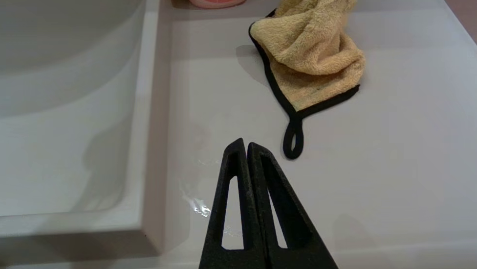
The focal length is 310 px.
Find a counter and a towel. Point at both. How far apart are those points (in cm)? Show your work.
Counter: pixel (400, 182), depth ≈ 28.7 cm
Towel: pixel (311, 50), depth ≈ 30.5 cm
Offset across the image ≈ 14.9 cm
Depth offset = 30.5 − 28.7 = 1.8 cm
Straight-line distance = √(offset across the image² + depth offset²) = √(14.9² + 1.8²) = 15.0 cm
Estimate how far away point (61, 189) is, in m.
0.313
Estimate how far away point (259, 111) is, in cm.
33.3
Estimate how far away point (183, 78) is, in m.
0.362
